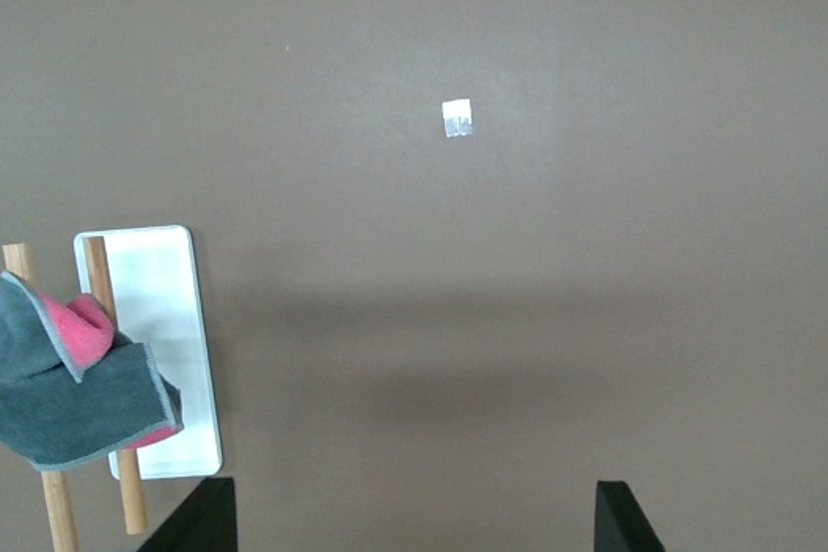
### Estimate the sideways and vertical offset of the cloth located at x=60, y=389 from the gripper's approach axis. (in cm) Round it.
The gripper should go 27 centimetres left and 5 centimetres down.

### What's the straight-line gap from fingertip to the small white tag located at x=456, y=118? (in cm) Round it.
~42 centimetres.

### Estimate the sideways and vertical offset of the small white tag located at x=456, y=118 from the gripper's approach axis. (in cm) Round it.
1 centimetre to the right, then 16 centimetres up.

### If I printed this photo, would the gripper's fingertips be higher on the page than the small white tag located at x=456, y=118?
No.

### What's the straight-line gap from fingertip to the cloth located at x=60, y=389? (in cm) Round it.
~38 centimetres.

